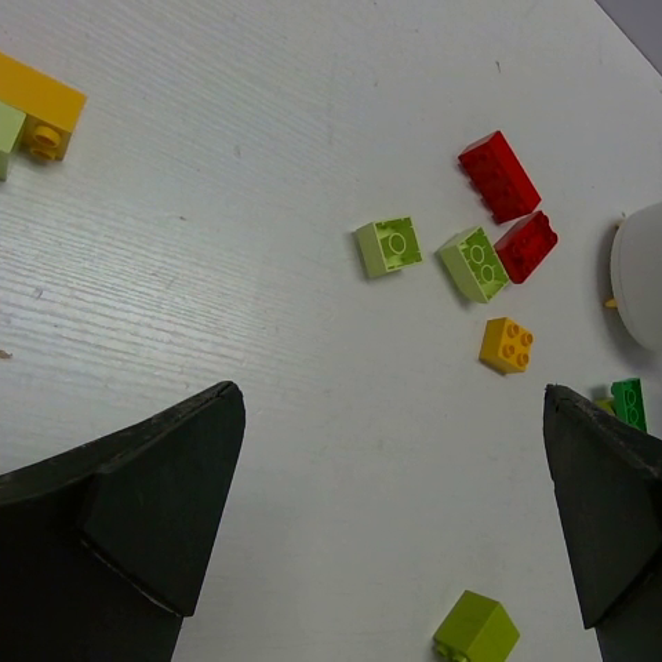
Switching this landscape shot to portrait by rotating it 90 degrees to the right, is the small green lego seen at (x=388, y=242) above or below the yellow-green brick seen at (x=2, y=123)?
below

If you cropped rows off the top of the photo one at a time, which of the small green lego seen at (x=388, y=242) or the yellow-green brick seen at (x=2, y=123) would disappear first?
the yellow-green brick

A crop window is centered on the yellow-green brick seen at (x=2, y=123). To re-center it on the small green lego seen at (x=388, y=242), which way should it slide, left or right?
right

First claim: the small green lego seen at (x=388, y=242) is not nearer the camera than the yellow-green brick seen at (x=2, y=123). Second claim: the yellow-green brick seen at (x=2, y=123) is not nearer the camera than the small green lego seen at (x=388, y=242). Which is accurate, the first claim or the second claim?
the first claim

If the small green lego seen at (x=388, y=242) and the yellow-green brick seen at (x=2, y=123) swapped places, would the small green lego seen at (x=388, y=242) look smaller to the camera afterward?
no

